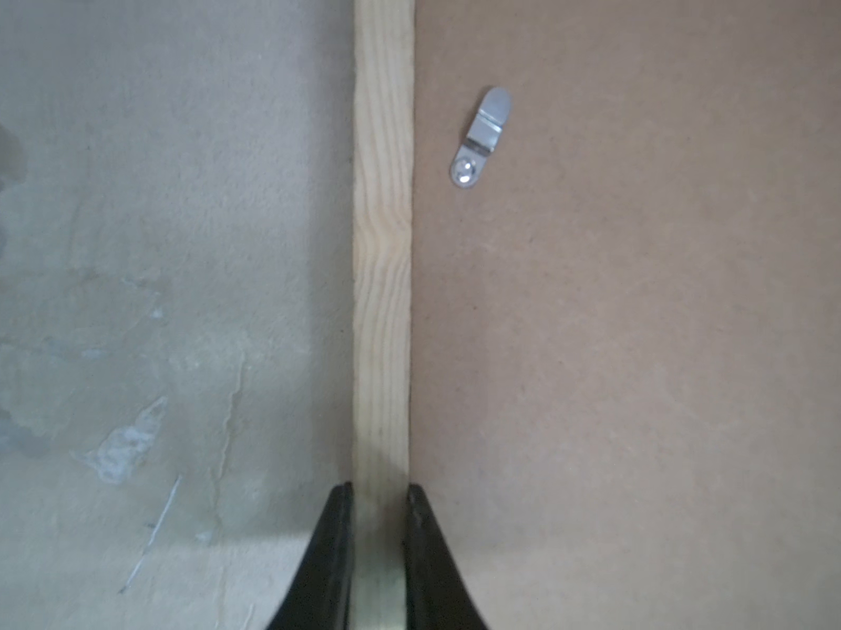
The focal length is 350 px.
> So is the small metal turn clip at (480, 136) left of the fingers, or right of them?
right
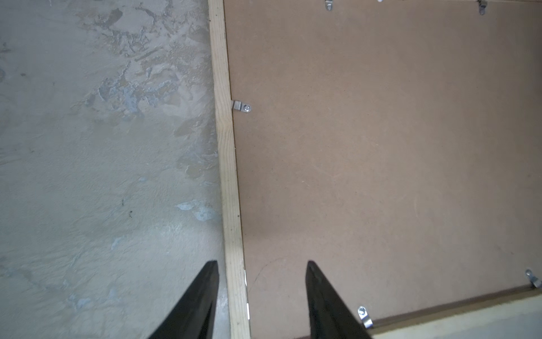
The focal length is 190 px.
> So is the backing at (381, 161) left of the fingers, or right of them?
right
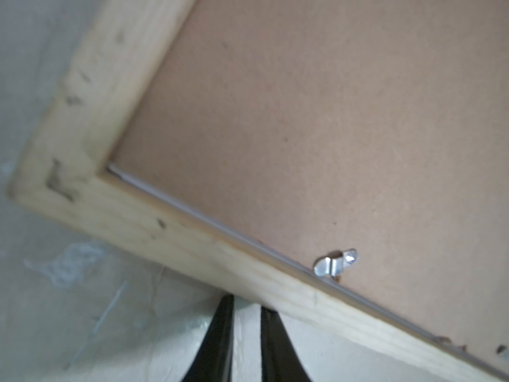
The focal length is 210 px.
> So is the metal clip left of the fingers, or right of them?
right
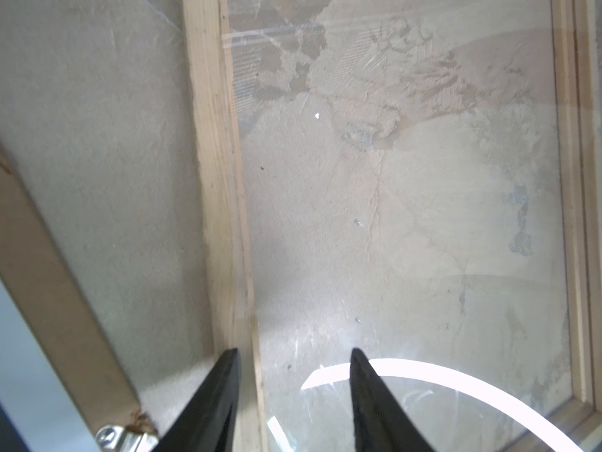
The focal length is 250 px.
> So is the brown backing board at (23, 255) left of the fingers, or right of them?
left
